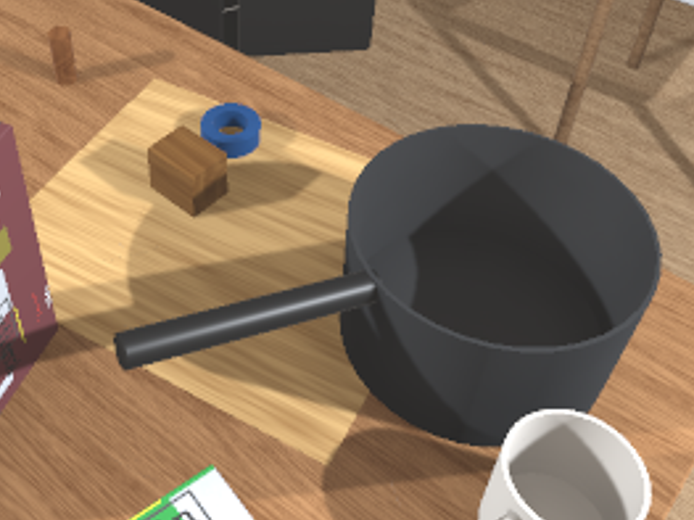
Ranking the block located at <188, 170> and the mug located at <566, 492> by depth, the farther comes out as the block.
From where the picture was taken, the spot at pixel <77, 54> is about 89.5 cm away.
Looking through the camera, the spot at pixel <22, 225> is about 57.4 cm away.
Comparing the spot at pixel <249, 307> and the spot at pixel <494, 267>, the smaller distance from the camera belongs to the spot at pixel <249, 307>.
